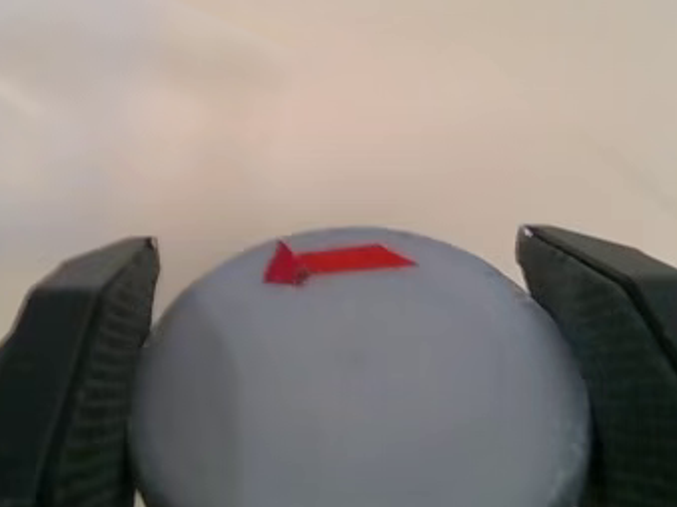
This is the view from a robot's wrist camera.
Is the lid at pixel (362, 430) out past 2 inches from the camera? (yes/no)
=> yes
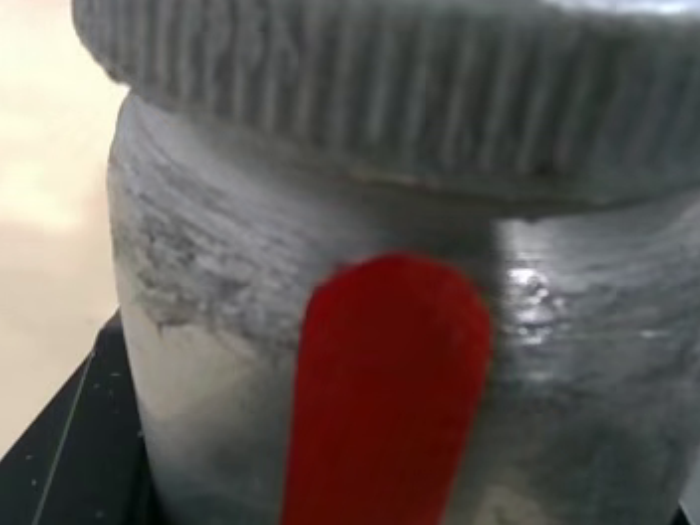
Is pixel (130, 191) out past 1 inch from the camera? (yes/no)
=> yes
